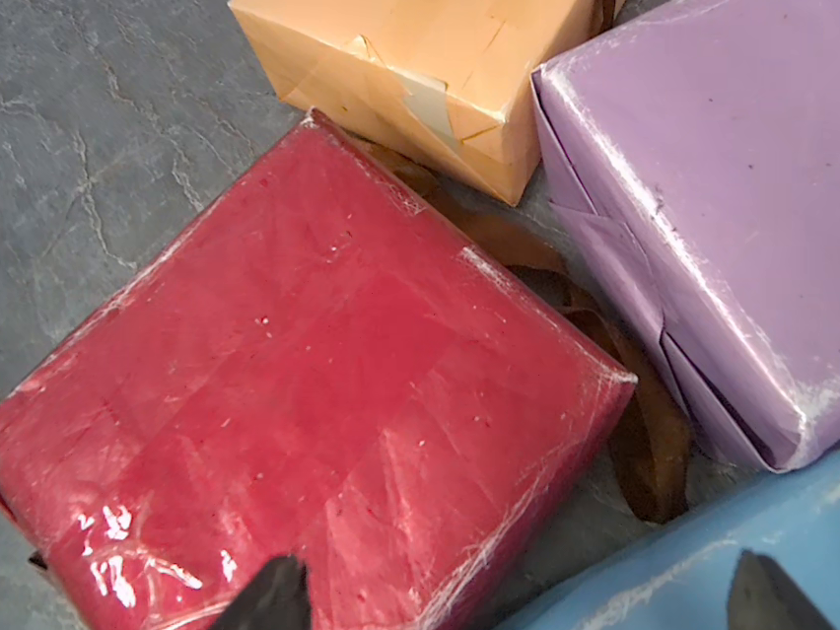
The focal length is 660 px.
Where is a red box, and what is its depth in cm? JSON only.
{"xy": [326, 392], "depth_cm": 18.4}
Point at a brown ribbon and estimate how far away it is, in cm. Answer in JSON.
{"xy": [649, 442], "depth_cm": 23.8}
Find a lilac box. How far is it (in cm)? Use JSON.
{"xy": [813, 186], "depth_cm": 19.9}
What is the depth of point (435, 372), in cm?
18.5
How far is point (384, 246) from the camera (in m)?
0.202
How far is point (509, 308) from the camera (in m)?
0.191
